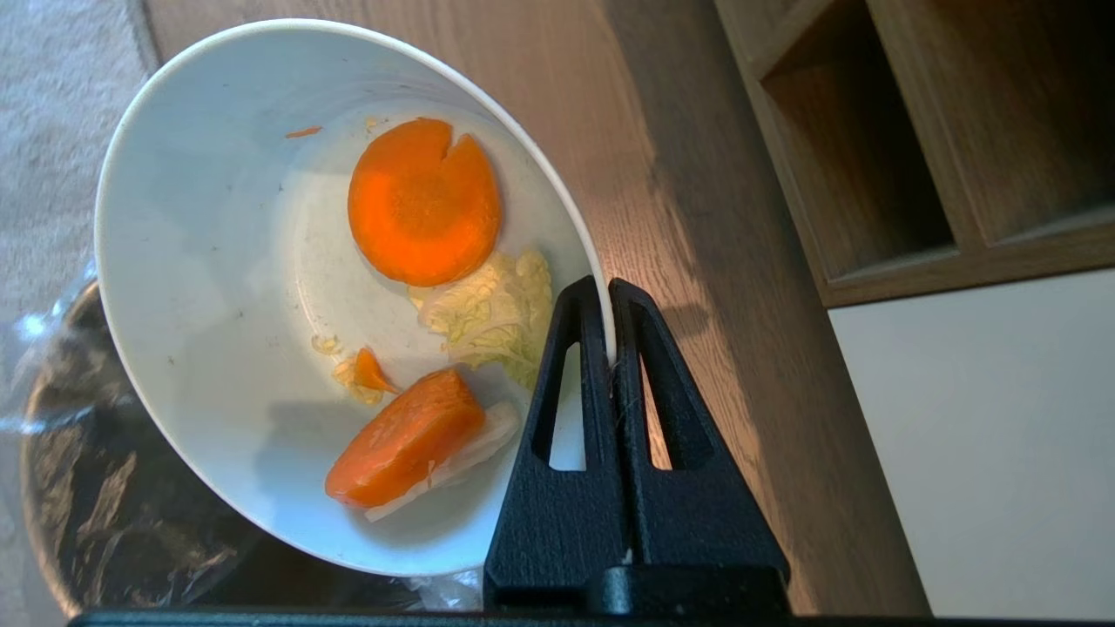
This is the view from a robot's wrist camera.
Set the gripper width for the scraps: how wide is it? A rough figure will do. Use a full sentence.
The physical width of the scraps comes out to 40 mm.
Please tell me the depth of the dish as seen from the camera. A rough figure will do. Use a full sentence.
The distance between the lens and the dish is 141 mm.
Which lies at the greater depth: the trash bin or the scraps? Use a full sentence.
Of the trash bin and the scraps, the more distant from the viewpoint is the trash bin.
